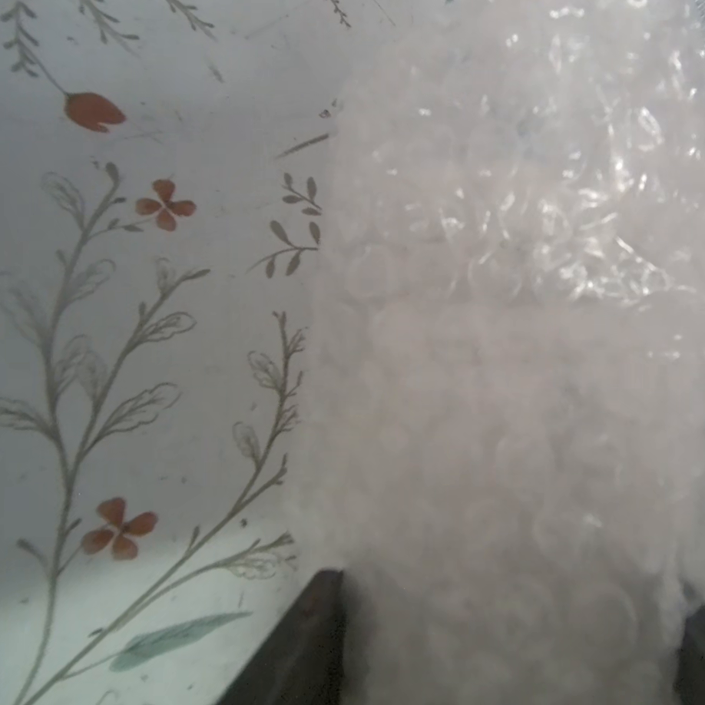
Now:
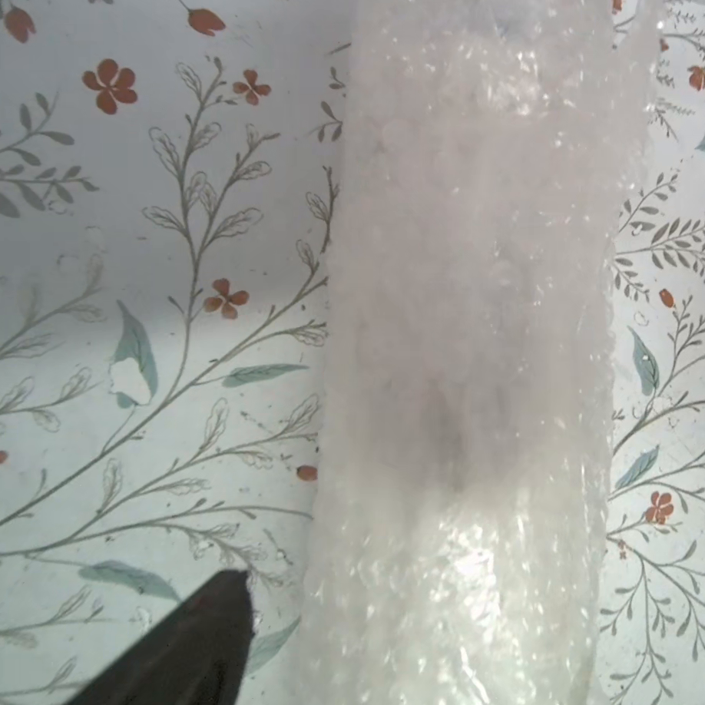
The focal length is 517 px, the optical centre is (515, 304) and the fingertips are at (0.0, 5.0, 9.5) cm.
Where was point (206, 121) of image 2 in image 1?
[92, 258]
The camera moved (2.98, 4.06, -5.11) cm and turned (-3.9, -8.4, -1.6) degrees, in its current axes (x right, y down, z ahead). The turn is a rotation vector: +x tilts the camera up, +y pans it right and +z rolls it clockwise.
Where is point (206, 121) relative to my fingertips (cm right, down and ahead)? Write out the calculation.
Same point in image 1: (92, 258)
Lens distortion: small, but non-square pixels can throw off triangulation
Depth by eye ≈ 18.8 cm
Right of the camera ≈ -11.2 cm
Down from the camera ≈ -6.2 cm
Offset = (right, down, depth) − fingertips = (-11.2, -6.2, 18.8) − (0.0, 5.0, 9.5) = (-11.2, -11.2, 9.3) cm
Would the fingertips close on that exact spot? no
